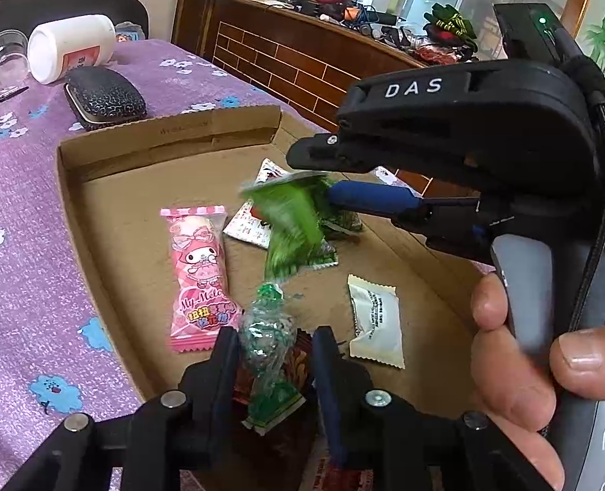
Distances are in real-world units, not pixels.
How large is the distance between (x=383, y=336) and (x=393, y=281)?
0.07 meters

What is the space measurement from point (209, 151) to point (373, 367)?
0.21 meters

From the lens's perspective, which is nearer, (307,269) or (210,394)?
(210,394)

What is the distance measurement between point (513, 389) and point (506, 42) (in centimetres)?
12.7

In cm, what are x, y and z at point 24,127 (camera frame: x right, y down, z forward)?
(-27.3, -12.2, 22.2)

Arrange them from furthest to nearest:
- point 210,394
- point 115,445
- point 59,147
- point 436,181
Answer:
1. point 436,181
2. point 59,147
3. point 210,394
4. point 115,445

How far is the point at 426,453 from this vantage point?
6.3 cm

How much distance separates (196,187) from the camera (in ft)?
0.76

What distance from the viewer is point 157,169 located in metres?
0.23

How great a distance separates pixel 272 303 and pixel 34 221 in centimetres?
16.9

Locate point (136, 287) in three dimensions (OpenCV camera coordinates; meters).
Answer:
(-0.089, 0.023, 0.159)

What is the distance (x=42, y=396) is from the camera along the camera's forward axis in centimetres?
10.1

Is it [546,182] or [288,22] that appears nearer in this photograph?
[546,182]

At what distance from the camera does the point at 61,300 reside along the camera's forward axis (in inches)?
5.41

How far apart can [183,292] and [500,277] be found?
134mm

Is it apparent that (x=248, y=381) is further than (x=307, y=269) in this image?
No

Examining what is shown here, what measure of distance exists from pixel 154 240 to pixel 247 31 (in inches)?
43.35

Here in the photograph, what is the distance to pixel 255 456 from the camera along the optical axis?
119 millimetres

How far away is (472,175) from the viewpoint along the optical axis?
0.343ft

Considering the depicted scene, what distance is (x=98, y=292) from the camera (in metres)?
0.13

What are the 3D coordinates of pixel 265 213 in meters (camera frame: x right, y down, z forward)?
(-0.021, -0.018, 0.184)

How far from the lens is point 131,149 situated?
0.21m

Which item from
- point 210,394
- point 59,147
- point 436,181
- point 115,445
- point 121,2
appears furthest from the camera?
point 121,2
